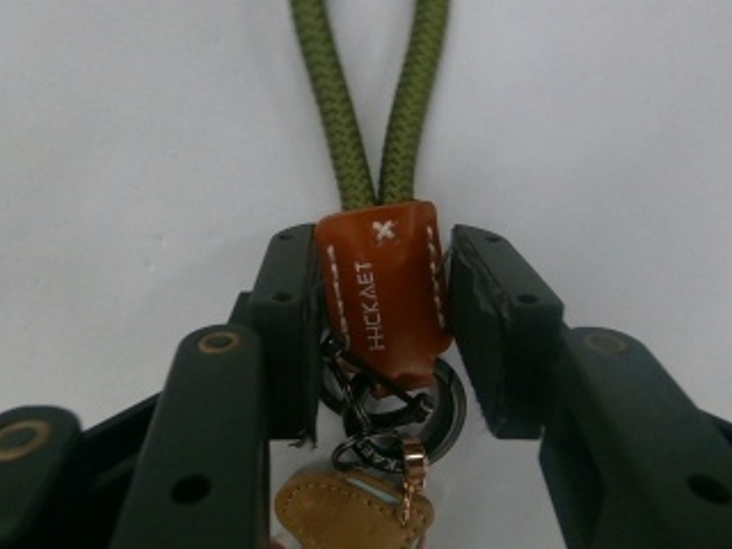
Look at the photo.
Q1. Estimate the distance from the camera to pixel (511, 524). Measure in mm.
A1. 120 millimeters.

Q2. Pixel (362, 197): less than 220 millimeters from camera? Write 1 for yes and 0 for no.
A2. 1

Q3. i need the depth for pixel (623, 200)
Measure in mm.
A3. 111 millimeters.

Q4. depth of pixel (506, 476)
Measure in mm.
A4. 118 millimeters.

Q5. How much further from the camera does pixel (390, 101) appear to be than pixel (101, 506)? Measure in mm.
A5. 46 millimeters.

Q6. Does pixel (10, 335) lie beyond 50 millimeters of the camera? Write 1 for yes and 0 for no.
A6. 1

